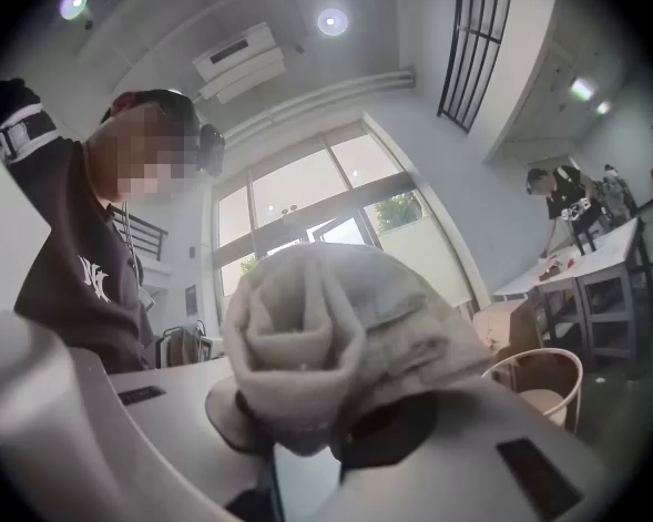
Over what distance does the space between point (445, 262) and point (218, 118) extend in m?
4.554

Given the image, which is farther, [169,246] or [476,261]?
[169,246]

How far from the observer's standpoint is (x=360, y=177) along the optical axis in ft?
8.416

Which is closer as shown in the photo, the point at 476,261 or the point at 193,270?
the point at 476,261

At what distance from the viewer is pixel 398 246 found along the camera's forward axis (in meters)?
2.160

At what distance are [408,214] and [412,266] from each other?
783 mm

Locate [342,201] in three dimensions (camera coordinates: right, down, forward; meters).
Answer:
(0.236, -0.900, 2.429)

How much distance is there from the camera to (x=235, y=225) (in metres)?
2.825

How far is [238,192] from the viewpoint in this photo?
10.062 ft

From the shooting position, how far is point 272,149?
3052mm

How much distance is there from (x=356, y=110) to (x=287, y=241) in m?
3.009

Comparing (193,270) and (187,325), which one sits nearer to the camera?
(187,325)

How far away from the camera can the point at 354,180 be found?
2.576 metres

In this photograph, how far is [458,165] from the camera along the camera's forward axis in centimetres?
193.2

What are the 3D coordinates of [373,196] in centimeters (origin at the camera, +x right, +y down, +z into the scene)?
(70.1, -96.5, 237.8)

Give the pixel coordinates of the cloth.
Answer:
(329, 333)

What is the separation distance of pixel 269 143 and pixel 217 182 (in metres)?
1.506

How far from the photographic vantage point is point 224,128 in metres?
2.443
